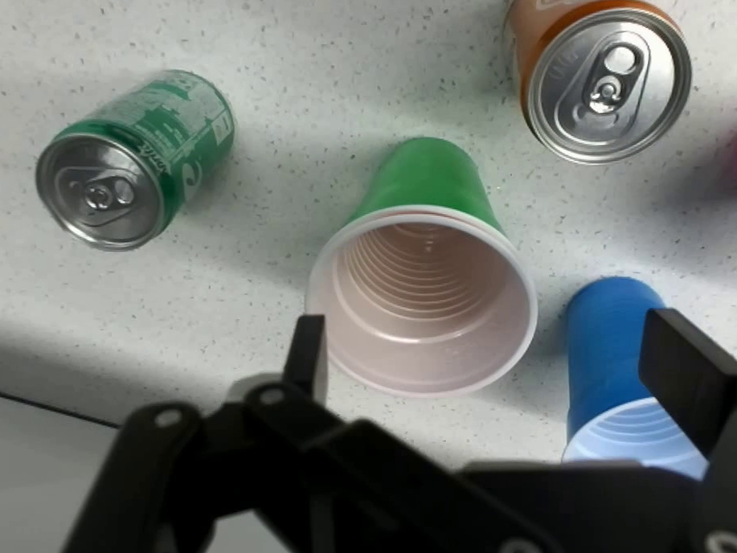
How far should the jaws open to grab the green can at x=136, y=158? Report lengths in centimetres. 5.9 cm
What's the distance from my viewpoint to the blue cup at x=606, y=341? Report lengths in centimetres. 32.0 cm
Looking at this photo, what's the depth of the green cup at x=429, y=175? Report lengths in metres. 0.257 m
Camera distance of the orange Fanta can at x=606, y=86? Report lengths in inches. 7.8 in
